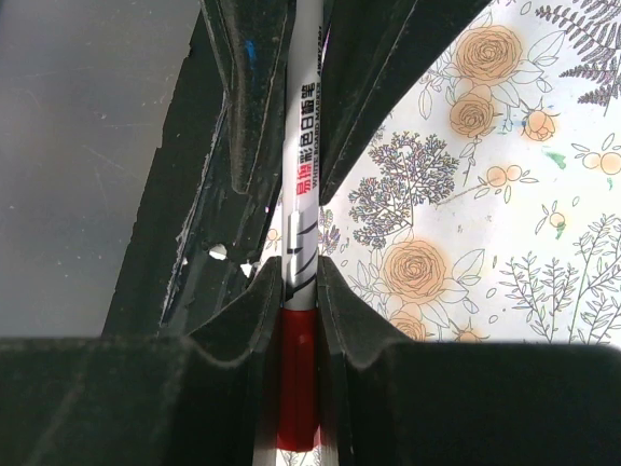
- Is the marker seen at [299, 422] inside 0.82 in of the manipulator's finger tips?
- no
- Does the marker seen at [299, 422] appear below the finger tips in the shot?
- yes
